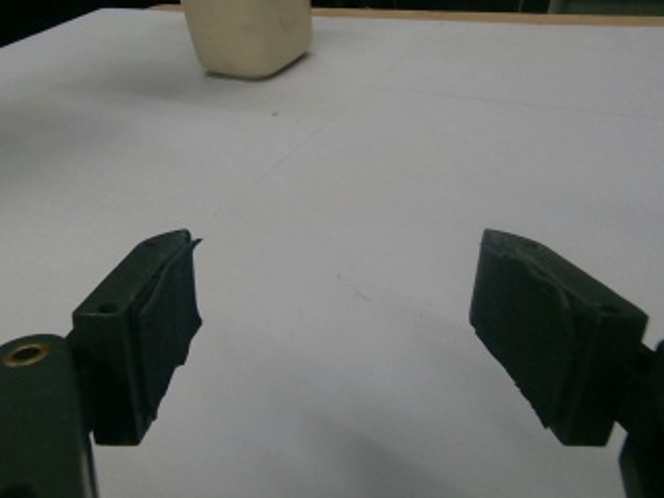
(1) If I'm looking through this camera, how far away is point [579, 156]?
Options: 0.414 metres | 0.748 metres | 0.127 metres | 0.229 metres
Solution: 0.229 metres
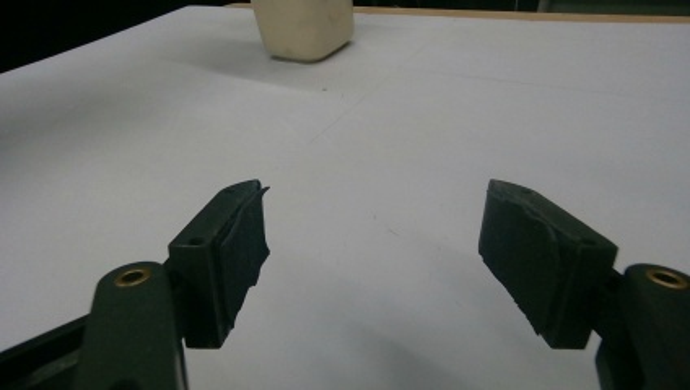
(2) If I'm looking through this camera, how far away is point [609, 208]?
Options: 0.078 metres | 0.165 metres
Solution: 0.165 metres
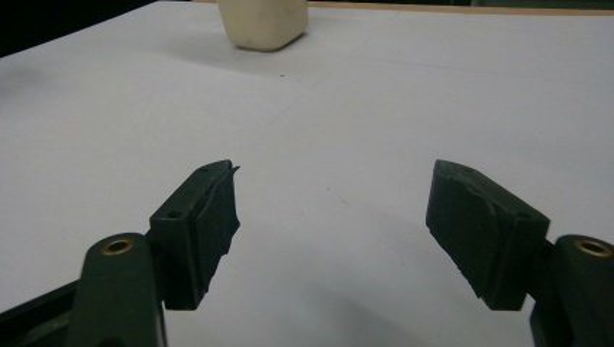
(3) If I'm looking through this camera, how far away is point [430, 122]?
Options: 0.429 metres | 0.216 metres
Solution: 0.216 metres
